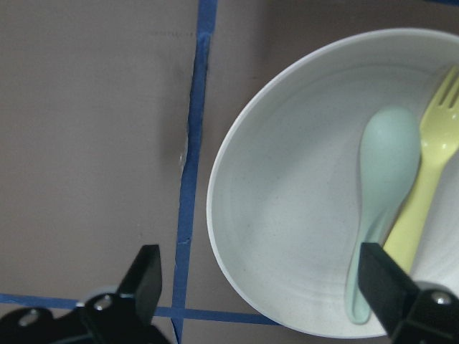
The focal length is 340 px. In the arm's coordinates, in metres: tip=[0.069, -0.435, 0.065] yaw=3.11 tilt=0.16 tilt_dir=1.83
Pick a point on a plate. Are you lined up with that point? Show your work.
Plate: pixel (284, 193)
Where the gripper would land: (250, 194)
Gap right in the picture ≈ 0.023 m
Gap up in the picture ≈ 0.000 m
Picture right, in the arm's axes = (cos(yaw), sin(yaw)) = (cos(3.11), sin(3.11)) = (-1.000, 0.032)
Picture up, in the arm's axes = (-sin(yaw), cos(yaw)) = (-0.032, -1.000)
Move = gap right * picture right + gap up * picture up = 0.023 * (-1.000, 0.032) + 0.000 * (-0.032, -1.000) = (-0.023, 0.001) m
Target = tip + move = (0.069, -0.435) + (-0.023, 0.001) = (0.046, -0.434) m
Distance to move = sqrt((-0.023)^2 + 0.001^2) = 0.023 m
Lined up (within 0.02 m)? 0.023 >= 0.02, so no
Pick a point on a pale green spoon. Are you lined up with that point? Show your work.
Pale green spoon: pixel (391, 142)
Where the gripper would land: (250, 194)
Gap right in the picture ≈ 0.082 m
Gap up in the picture ≈ 0.037 m
Picture right, in the arm's axes = (cos(yaw), sin(yaw)) = (cos(3.11), sin(3.11)) = (-1.000, 0.032)
Picture up, in the arm's axes = (-sin(yaw), cos(yaw)) = (-0.032, -1.000)
Move = gap right * picture right + gap up * picture up = 0.082 * (-1.000, 0.032) + 0.037 * (-0.032, -1.000) = (-0.083, -0.034) m
Target = tip + move = (0.069, -0.435) + (-0.083, -0.034) = (-0.014, -0.469) m
Distance to move = sqrt((-0.083)^2 + (-0.034)^2) = 0.090 m
Lined up (within 0.02 m)? 0.090 >= 0.02, so no
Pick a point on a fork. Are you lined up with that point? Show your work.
Fork: pixel (440, 120)
Where the gripper would land: (250, 194)
Gap right in the picture ≈ 0.110 m
Gap up in the picture ≈ 0.050 m
Picture right, in the arm's axes = (cos(yaw), sin(yaw)) = (cos(3.11), sin(3.11)) = (-1.000, 0.032)
Picture up, in the arm's axes = (-sin(yaw), cos(yaw)) = (-0.032, -1.000)
Move = gap right * picture right + gap up * picture up = 0.110 * (-1.000, 0.032) + 0.050 * (-0.032, -1.000) = (-0.112, -0.046) m
Target = tip + move = (0.069, -0.435) + (-0.112, -0.046) = (-0.043, -0.481) m
Distance to move = sqrt((-0.112)^2 + (-0.046)^2) = 0.121 m
Lined up (within 0.02 m)? 0.121 >= 0.02, so no
